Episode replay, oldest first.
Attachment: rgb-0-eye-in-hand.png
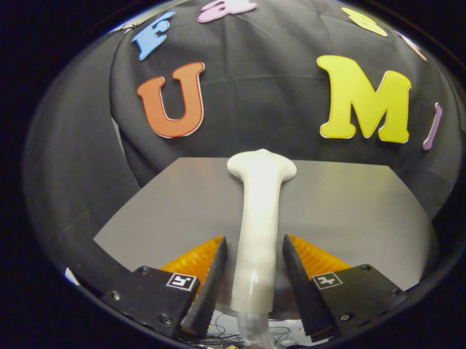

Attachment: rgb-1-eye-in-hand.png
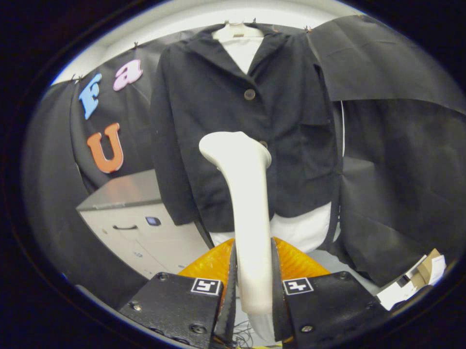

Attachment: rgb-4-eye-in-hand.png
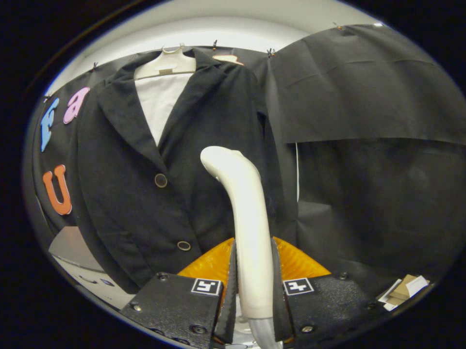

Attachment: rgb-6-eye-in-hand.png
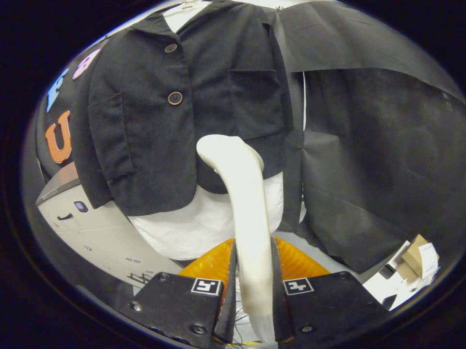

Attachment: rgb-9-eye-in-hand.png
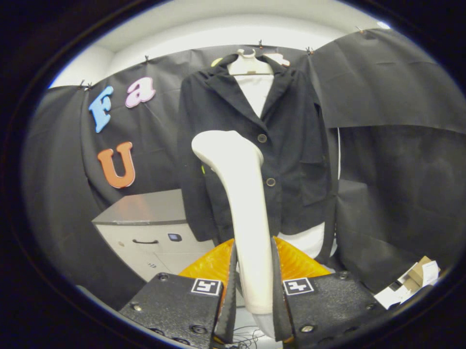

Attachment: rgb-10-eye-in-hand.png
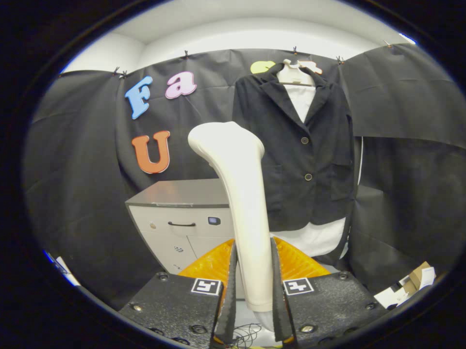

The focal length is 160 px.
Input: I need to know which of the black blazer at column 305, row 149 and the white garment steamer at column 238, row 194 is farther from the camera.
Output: The black blazer
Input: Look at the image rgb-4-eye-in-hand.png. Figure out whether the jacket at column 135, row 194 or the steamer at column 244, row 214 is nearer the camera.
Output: The steamer
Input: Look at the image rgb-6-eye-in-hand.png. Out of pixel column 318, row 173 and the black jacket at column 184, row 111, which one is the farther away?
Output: Pixel column 318, row 173
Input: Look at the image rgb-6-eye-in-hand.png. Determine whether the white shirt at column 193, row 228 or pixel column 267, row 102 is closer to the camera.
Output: Pixel column 267, row 102
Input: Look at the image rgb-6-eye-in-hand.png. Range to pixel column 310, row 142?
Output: 78.8 cm
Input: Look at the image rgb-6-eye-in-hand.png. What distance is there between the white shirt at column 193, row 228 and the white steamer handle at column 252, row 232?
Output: 22.8 cm
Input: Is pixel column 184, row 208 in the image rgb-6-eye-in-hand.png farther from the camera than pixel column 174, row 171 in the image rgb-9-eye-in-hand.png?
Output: No
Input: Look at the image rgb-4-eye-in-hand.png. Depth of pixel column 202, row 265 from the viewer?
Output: 9.0 cm
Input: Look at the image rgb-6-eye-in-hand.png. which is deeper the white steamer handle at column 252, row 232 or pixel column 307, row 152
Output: Pixel column 307, row 152
